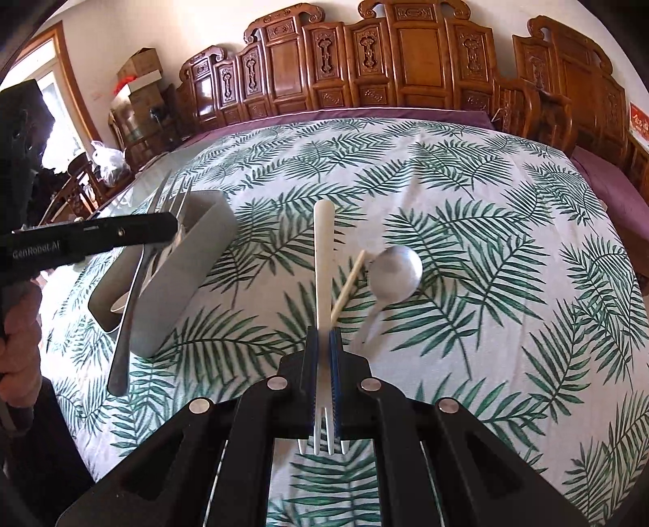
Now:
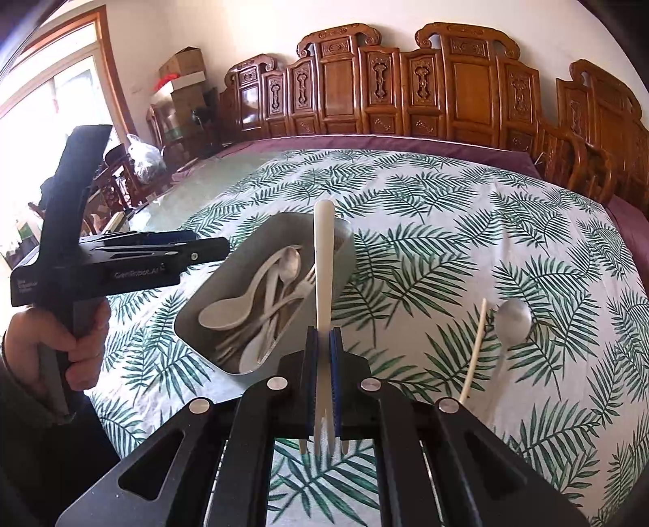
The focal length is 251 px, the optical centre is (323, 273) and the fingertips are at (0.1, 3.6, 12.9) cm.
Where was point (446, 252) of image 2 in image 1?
[333, 206]
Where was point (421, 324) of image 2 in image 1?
[281, 282]
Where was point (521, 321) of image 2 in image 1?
[398, 273]
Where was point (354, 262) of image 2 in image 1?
[234, 229]
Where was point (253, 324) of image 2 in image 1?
[136, 296]
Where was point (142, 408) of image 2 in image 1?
[79, 380]
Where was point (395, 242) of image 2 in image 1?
[282, 204]
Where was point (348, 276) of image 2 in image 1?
[226, 243]
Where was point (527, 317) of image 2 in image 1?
[410, 267]
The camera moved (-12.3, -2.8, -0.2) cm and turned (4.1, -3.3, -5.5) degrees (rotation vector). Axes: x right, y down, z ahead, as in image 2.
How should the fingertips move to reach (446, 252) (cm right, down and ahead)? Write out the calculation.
Same point in image 1: (333, 206)
Lens distortion: too large to triangulate
Depth by eye ≈ 29.4 cm
Right of the camera ≈ 15.9 cm
Down from the camera ≈ -2.8 cm
From the fingertips = (right, down, depth) − fingertips = (15.9, -2.8, 29.4) − (0.1, 3.6, 12.9) = (15.8, -6.4, 16.5) cm
Would closing now pinch that exact spot? no
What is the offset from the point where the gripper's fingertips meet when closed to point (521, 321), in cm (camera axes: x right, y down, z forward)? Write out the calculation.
Same point in image 1: (398, 273)
Lens distortion: too large to triangulate
Depth by eye ≈ 18.8 cm
Right of the camera ≈ 19.7 cm
Down from the camera ≈ 4.8 cm
From the fingertips = (right, down, depth) − fingertips = (19.7, 4.8, 18.8) − (0.1, 3.6, 12.9) = (19.6, 1.2, 5.9) cm
Would closing now pinch that exact spot? no
